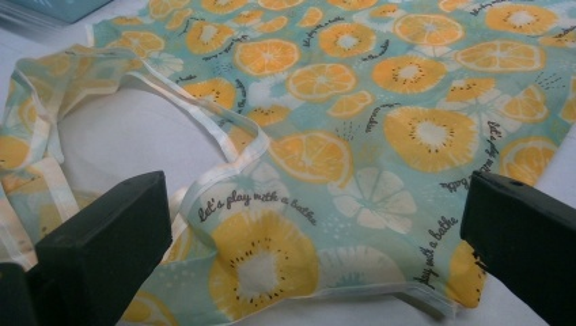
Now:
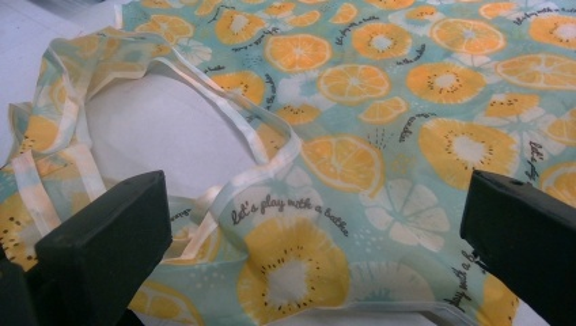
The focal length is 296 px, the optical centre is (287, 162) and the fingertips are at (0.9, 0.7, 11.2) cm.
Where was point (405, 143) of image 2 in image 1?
[371, 133]
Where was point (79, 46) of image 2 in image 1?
[49, 66]
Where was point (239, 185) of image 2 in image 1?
[205, 183]
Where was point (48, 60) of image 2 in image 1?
[16, 81]
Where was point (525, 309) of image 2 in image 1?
[494, 282]
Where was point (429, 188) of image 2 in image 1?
[396, 173]
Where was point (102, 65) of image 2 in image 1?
[75, 84]
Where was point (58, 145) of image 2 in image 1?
[29, 162]
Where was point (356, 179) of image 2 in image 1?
[326, 172]
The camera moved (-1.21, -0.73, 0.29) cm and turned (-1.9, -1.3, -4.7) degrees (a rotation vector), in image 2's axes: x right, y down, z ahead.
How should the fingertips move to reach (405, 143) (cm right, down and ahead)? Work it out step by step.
Match in image 1: (371, 133)
Lens distortion: small
Without the rotation = (371, 133) rotated by (1.9, 1.3, 4.7) degrees = (381, 130)
Disparity in x = 381 - 405 = -24 px
Pixels from centre = 381 - 287 = 94 px
Depth = (focal length * move right - pixels from centre * move ahead) / disparity = (296 * (-1.21) - 94 * 0.29) / (-24) = (-358.16 - 27.26) / (-24) = -385.42 / (-24) = 16.1 cm
Right of the camera = (x - centre x) * depth / focal length = (405 - 287) * 16.1 / 296 = 6.4 cm
Down from the camera = (y - centre y) * depth / focal length = (143 - 162) * 16.1 / 296 = -1.0 cm
Offset = (right, down, depth) - fingertips = (6.4, -1.0, 16.1) - (0.9, 0.7, 11.2) = (5.5, -1.7, 4.9) cm
Would closing now pinch that exact spot? no
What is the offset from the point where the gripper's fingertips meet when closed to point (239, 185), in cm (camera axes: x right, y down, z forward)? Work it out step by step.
Match in image 1: (205, 183)
Lens distortion: small
Without the rotation = (205, 183) rotated by (1.9, 1.3, 4.7) degrees = (211, 167)
Disparity in x = 211 - 239 = -28 px
Pixels from centre = 211 - 287 = -76 px
Depth = (focal length * move right - pixels from centre * move ahead) / disparity = (296 * (-1.21) - (-76) * 0.29) / (-28) = (-358.16 - (-22.04)) / (-28) = -336.12 / (-28) = 12.0 cm
Right of the camera = (x - centre x) * depth / focal length = (239 - 287) * 12.0 / 296 = -1.9 cm
Down from the camera = (y - centre y) * depth / focal length = (185 - 162) * 12.0 / 296 = 0.9 cm
Offset = (right, down, depth) - fingertips = (-1.9, 0.9, 12.0) - (0.9, 0.7, 11.2) = (-2.8, 0.2, 0.8) cm
Would closing now pinch that exact spot? maybe
